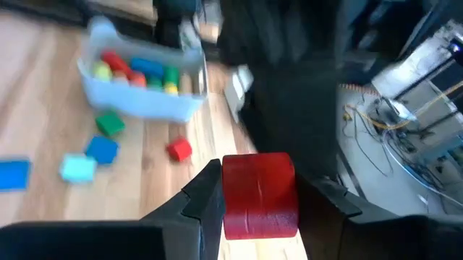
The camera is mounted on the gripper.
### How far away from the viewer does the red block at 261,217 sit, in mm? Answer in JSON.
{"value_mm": 90}

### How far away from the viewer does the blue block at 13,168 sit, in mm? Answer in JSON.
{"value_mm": 278}

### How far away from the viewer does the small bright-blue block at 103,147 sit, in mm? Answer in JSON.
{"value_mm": 336}

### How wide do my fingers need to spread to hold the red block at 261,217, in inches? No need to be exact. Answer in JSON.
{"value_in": 1}

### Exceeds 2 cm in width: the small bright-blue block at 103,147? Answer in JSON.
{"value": true}

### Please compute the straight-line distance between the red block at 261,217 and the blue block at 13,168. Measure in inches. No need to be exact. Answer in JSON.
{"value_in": 13}

